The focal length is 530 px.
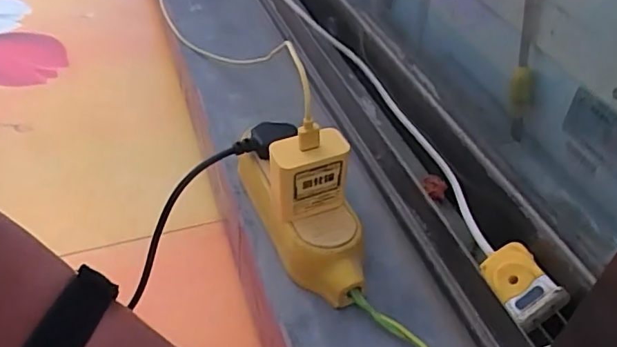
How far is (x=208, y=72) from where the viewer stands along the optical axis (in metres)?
0.579

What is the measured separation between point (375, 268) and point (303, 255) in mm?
72

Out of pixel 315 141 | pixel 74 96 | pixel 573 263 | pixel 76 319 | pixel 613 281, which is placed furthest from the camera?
pixel 74 96

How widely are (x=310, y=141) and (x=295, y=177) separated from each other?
0.026 metres

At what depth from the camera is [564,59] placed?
45.5 cm

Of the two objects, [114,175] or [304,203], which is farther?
[114,175]

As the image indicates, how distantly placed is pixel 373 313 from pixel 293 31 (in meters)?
0.320

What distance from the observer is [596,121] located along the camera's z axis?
42.8cm

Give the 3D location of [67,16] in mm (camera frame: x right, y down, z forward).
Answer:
(-386, -252, 857)

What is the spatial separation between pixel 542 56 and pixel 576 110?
64 mm

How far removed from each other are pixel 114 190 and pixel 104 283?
363 mm

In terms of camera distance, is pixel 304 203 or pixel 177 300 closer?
pixel 304 203

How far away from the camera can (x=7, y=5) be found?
2.741 ft

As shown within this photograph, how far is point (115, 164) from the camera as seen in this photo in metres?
0.631

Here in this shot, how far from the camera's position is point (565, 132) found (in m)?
0.458

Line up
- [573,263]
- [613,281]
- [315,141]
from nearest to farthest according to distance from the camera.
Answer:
[613,281] → [573,263] → [315,141]

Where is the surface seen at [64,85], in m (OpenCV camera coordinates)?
(-0.326, -0.118, 0.714)

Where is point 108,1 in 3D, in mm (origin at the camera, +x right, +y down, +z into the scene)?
(-324, -278, 862)

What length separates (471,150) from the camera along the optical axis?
0.371m

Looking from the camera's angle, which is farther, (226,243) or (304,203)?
(226,243)

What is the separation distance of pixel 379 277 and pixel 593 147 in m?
0.206

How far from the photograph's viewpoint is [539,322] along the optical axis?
30.6 cm

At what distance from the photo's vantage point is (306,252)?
0.357 metres
